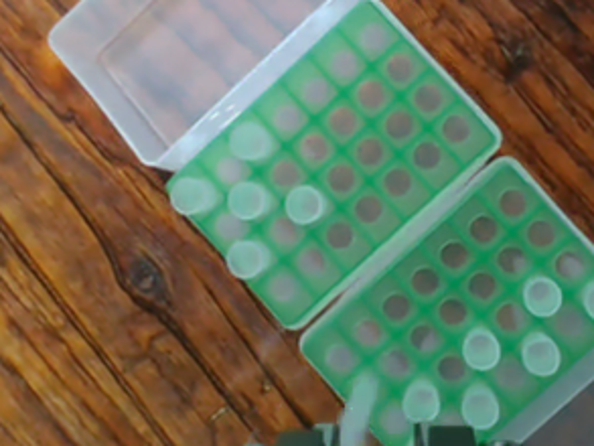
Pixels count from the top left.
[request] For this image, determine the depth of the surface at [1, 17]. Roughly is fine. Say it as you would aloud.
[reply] Fifty-five centimetres.
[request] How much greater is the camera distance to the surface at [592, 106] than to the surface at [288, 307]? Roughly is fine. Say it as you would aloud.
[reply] Eleven centimetres.
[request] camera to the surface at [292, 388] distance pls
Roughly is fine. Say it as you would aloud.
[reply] Fifty-four centimetres.
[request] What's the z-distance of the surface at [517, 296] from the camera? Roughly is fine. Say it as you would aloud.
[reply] Thirty-eight centimetres.
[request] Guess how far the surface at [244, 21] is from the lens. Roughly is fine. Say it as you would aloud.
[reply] Fifty centimetres.
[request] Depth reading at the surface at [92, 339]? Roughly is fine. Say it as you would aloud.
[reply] Fifty-six centimetres.
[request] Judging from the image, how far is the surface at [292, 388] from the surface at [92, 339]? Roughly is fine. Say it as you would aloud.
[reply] Twelve centimetres.
